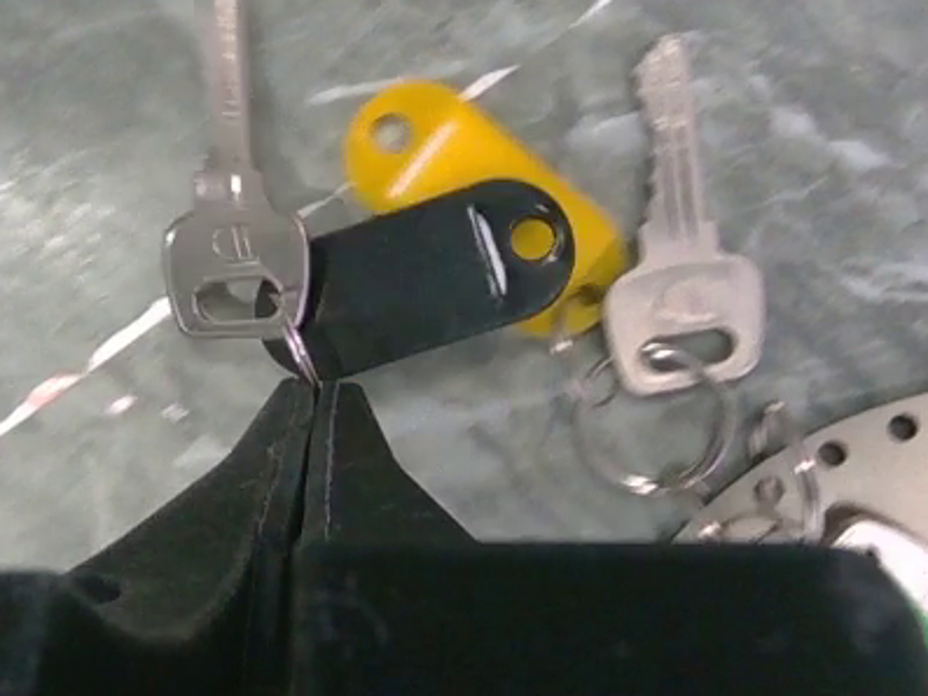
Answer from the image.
[request] After a quarter turn clockwise of the image, which of the key near <683, 302> or the yellow tag near <428, 145> lies closer to the right edge?
[reply] the yellow tag
[request] If the camera were centred on the key near <683, 302> and should pan to centre the black tag near <421, 279>, which pan direction would be an error, left or right?
[reply] right
[request] Picture this frame reflected across its vertical center line. On which side of the key near <683, 302>, left or right, does the black tag near <421, 279> land?
[reply] right
